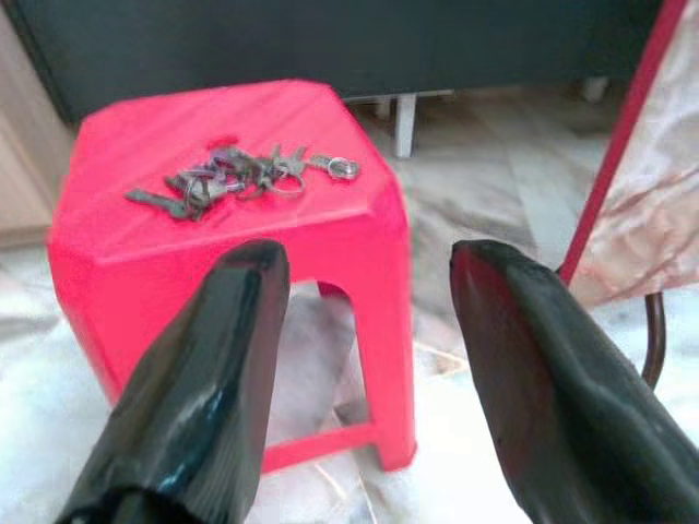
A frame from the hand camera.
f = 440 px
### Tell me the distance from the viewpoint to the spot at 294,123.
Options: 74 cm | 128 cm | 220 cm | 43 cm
43 cm

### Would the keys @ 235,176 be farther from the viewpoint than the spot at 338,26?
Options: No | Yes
No

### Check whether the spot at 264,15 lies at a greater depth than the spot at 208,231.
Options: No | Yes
Yes

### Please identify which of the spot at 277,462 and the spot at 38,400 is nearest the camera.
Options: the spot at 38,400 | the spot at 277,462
the spot at 277,462

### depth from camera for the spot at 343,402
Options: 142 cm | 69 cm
69 cm

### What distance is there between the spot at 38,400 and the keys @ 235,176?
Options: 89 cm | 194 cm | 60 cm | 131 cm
60 cm

